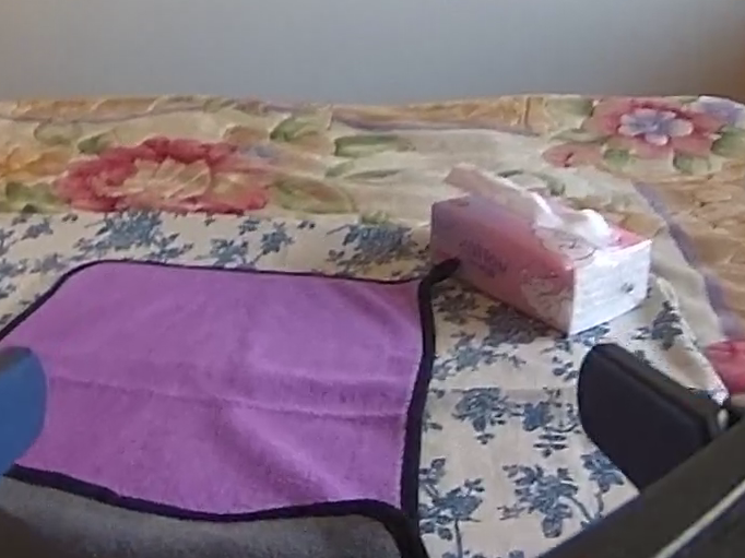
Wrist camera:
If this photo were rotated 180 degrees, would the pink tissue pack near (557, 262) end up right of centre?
No

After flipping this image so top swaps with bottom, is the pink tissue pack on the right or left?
Right

